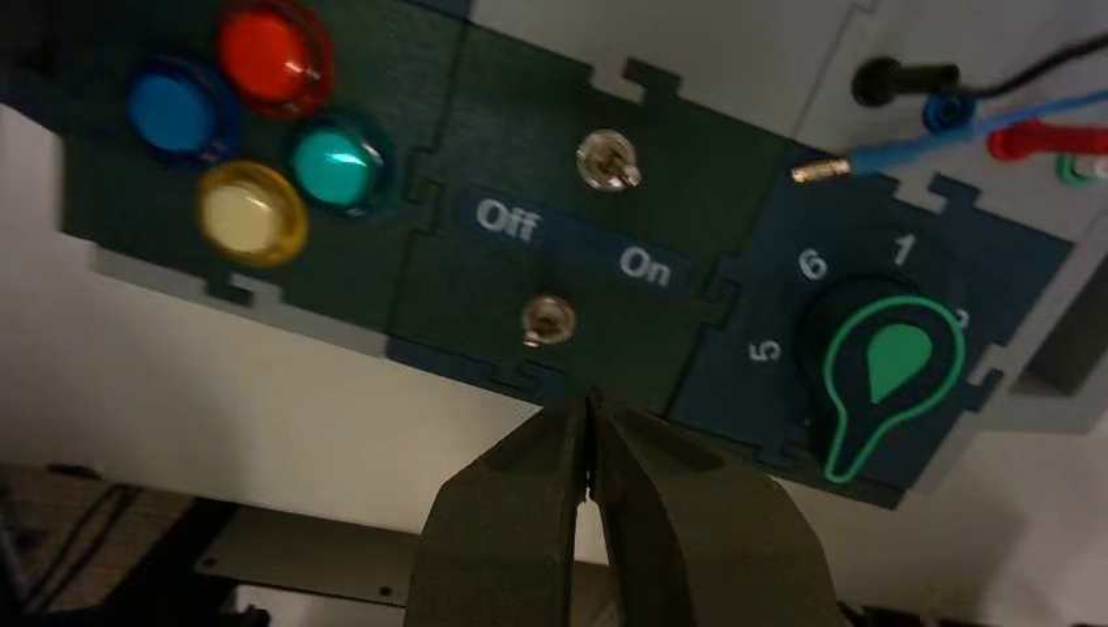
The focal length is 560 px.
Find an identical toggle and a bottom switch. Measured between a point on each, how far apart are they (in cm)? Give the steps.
Identical toggle: at (609, 162), depth ~ 16.8 cm
Bottom switch: at (546, 320), depth ~ 18.5 cm
Offset across the image ~ 5.2 cm
Depth offset = 18.5 - 16.8 = 1.7 cm
Total distance = sqrt(offset across the image**2 + depth offset**2) = sqrt(5.2**2 + 1.7**2) = 5.5 cm
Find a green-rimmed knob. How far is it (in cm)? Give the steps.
Location: (879, 367)
Opposite edges: (814, 303), (909, 419)
Size in the image = sqrt((909 - 814)**2 + (419 - 303)**2) = 150 px
Actual size ~ 4.6 cm
Depth = focal length * actual size / size in the image = 560 * 4.6 / 150 = 17.2 cm
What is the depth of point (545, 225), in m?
0.175
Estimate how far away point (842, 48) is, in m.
0.156
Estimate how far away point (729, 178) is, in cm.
16.9
